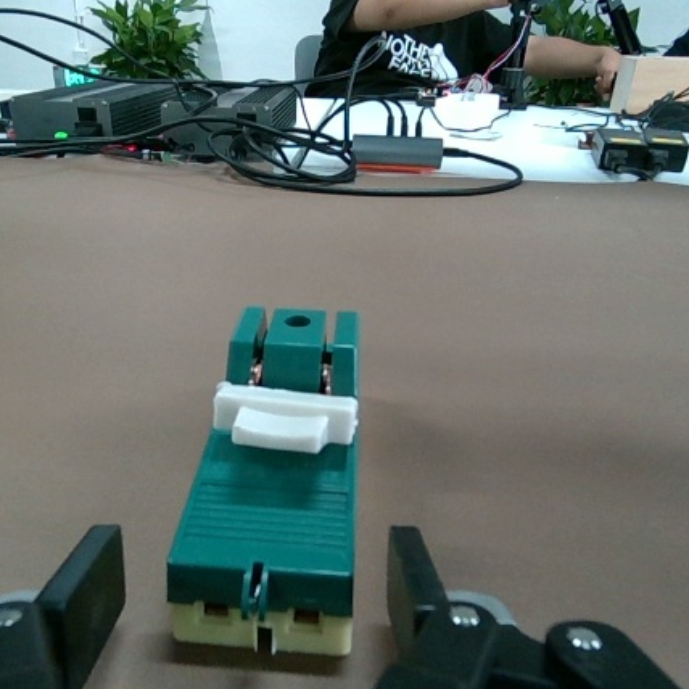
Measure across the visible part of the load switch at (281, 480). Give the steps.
Real size ≈ 4.2 cm
Endpoints: (195, 477), (356, 484)
Apparent size = √((356 − 195)² + (484 − 477)²) = 161 px
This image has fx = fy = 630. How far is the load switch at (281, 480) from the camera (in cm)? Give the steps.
Depth = focal length × real size / apparent size = 630 × 4.2 / 161 = 16.4 cm
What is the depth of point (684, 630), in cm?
16.0
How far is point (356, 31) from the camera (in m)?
1.56
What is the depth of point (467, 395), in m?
0.26
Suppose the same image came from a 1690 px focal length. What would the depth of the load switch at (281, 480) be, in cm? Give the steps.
Depth = focal length × real size / apparent size = 1690 × 4.2 / 161 = 44.1 cm
